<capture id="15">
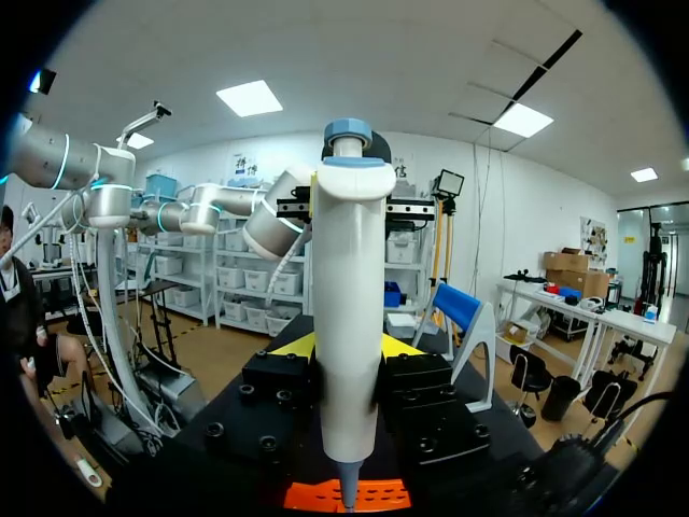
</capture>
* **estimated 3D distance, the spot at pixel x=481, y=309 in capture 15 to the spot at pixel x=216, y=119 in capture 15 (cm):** 326
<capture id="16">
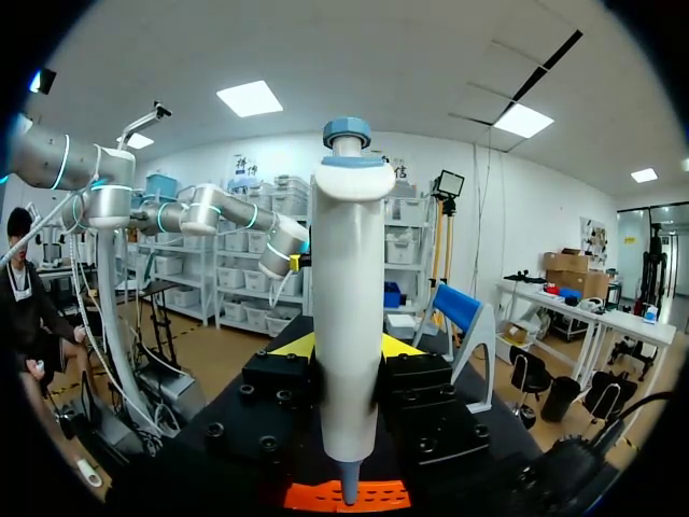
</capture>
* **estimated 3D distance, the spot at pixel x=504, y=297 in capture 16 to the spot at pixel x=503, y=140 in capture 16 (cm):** 214
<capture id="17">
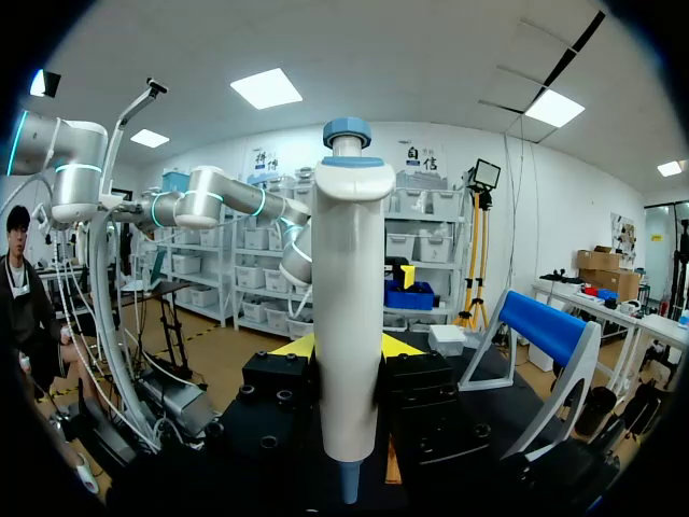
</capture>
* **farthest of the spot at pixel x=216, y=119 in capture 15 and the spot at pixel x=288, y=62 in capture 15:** spot at pixel x=216, y=119 in capture 15
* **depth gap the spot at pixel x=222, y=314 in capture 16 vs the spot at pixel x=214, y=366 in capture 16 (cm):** 101
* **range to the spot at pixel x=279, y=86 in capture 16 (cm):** 175
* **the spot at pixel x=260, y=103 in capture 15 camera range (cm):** 199
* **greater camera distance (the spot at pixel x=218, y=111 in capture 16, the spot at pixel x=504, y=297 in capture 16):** spot at pixel x=504, y=297 in capture 16
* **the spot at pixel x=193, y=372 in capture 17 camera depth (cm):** 129
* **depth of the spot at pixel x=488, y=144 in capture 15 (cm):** 247
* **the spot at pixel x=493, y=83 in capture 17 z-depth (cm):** 133
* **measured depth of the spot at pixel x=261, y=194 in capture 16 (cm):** 227
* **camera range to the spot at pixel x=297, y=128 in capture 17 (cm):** 268
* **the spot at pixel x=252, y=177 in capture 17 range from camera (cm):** 279
